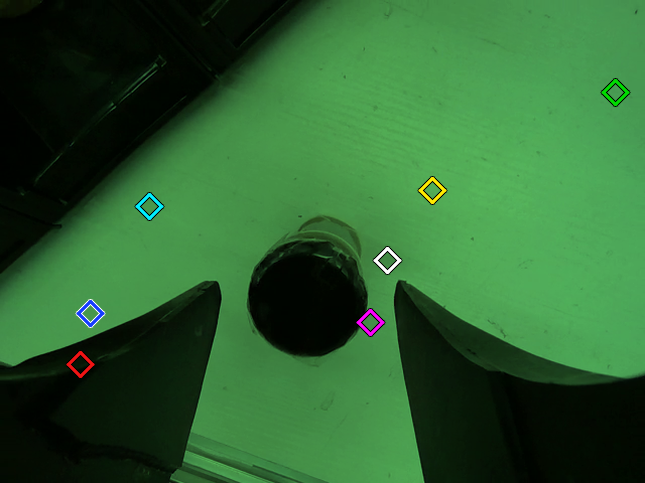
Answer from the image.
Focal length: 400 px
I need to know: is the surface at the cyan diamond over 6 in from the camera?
Yes

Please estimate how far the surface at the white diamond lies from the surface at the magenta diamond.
1.6 in

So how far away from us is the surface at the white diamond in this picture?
9.2 in

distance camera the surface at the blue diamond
10.1 in

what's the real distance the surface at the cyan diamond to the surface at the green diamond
10.6 in

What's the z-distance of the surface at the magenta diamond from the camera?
9.5 in

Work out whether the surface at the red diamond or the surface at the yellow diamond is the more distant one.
The surface at the yellow diamond

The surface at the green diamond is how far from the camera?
8.1 in

